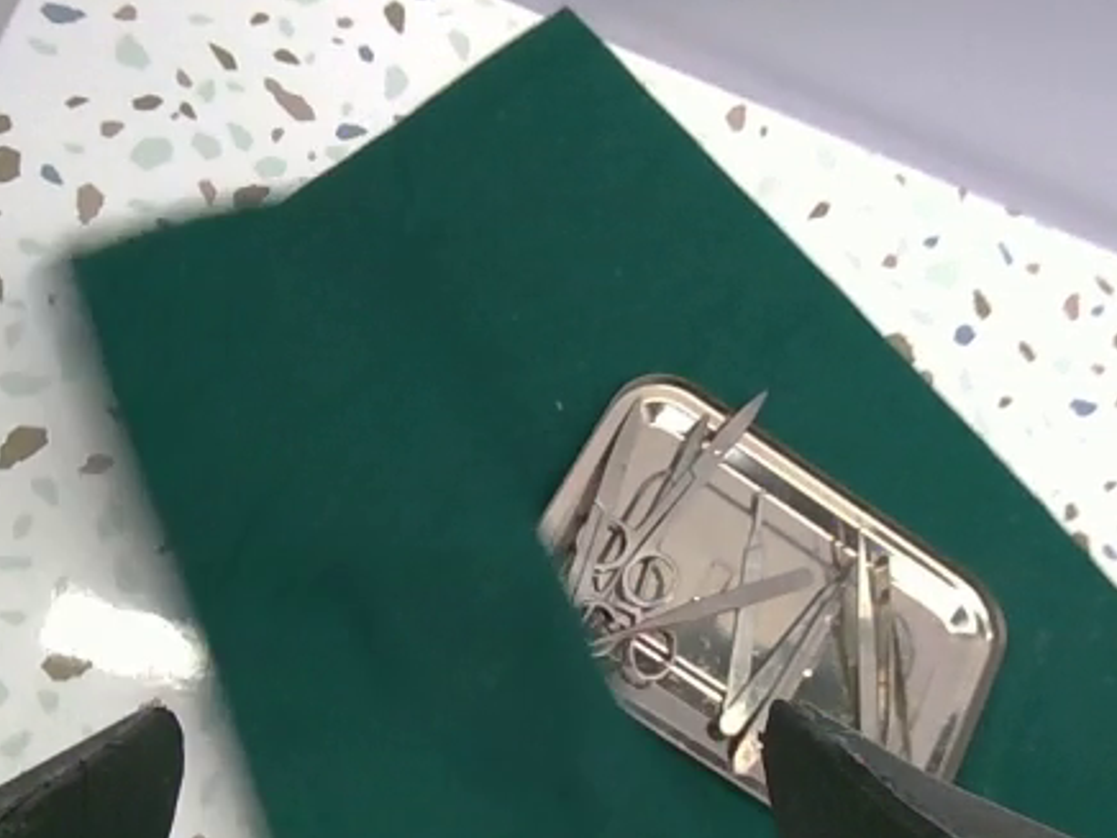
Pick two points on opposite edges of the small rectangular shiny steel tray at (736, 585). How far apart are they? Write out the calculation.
Real size ≈ 25.1 cm
Edges: (580, 454), (950, 776)
Size in pixels = √((950 − 580)² + (776 − 454)²) = 490 px
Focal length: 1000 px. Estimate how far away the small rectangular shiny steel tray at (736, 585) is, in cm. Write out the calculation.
Depth = focal length × real size ÷ size in pixels = 1000 × 25.1 ÷ 490 = 51.2 cm
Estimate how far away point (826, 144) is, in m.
0.59
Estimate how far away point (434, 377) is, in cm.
48.9
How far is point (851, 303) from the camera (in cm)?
56.6
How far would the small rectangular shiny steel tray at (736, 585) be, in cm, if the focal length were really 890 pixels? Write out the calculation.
Depth = focal length × real size ÷ size in pixels = 890 × 25.1 ÷ 490 = 45.6 cm
